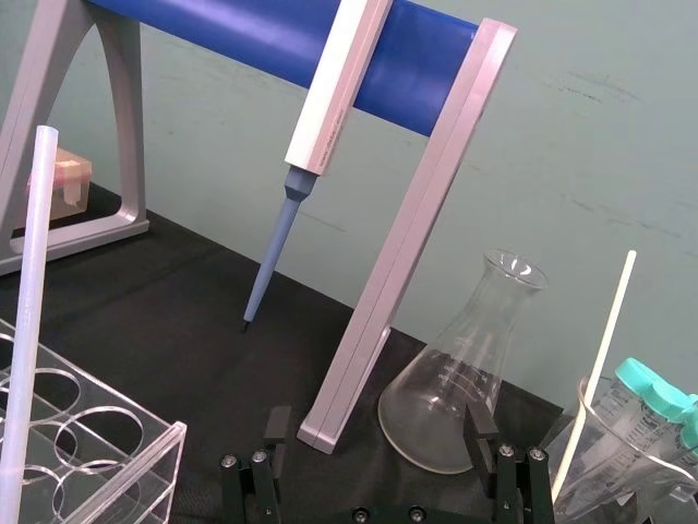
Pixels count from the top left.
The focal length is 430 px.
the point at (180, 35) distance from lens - 27.8 centimetres.
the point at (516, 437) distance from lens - 35.7 centimetres.
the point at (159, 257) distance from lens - 42.2 centimetres.
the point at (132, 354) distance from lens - 30.4 centimetres.
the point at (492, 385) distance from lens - 27.5 centimetres.
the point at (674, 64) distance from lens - 49.4 centimetres.
